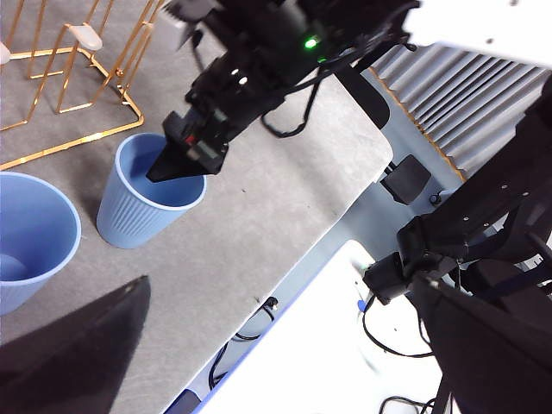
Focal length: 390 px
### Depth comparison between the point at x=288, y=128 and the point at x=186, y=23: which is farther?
The point at x=288, y=128

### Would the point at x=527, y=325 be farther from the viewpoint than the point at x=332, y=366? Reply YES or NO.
NO

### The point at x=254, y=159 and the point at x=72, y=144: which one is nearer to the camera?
The point at x=72, y=144

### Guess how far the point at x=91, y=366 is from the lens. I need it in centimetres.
~9.8 cm

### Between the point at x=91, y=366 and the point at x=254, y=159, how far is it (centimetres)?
~52.1 cm

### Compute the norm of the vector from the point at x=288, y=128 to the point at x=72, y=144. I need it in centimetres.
~37.4 cm

